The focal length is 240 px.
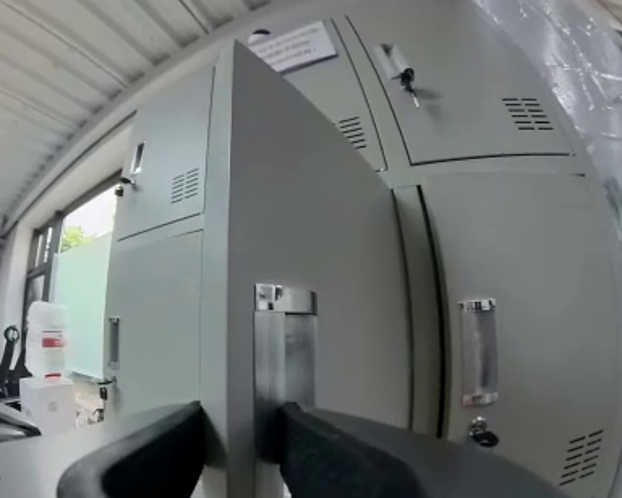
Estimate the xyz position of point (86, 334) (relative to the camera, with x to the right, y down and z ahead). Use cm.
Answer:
(-179.6, 67.6, 137.5)

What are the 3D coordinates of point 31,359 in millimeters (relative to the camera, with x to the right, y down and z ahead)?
(-1504, 582, 702)

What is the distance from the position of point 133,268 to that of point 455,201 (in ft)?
1.78

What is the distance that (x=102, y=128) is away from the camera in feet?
4.48

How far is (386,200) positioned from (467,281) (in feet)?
0.43

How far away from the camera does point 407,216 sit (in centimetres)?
30.6

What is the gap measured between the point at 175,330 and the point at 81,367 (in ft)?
6.85

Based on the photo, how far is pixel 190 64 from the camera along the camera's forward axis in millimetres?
1193

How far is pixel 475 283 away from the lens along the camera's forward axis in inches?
10.42

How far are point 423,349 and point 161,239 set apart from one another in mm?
449

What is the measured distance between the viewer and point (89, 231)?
1.71 meters

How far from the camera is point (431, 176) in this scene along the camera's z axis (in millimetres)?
312

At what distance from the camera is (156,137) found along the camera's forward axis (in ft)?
1.64

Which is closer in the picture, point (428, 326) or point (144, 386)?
point (428, 326)

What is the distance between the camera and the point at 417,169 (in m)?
0.32

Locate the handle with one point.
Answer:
(282, 343)

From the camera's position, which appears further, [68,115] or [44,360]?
[68,115]

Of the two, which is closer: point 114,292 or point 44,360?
point 114,292
